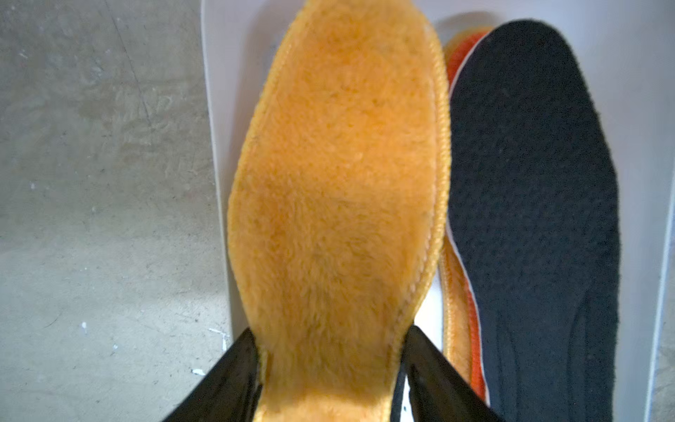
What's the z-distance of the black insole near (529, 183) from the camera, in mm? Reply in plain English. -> Seen from the camera, the black insole near (529, 183) lies at a depth of 104 mm.
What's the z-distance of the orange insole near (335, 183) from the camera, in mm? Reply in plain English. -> Seen from the camera, the orange insole near (335, 183) lies at a depth of 86 mm.
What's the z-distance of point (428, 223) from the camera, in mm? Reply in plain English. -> Seen from the camera, point (428, 223) lies at a depth of 84 mm.
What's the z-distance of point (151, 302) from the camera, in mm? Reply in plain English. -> Seen from the camera, point (151, 302) lies at a depth of 136 mm.
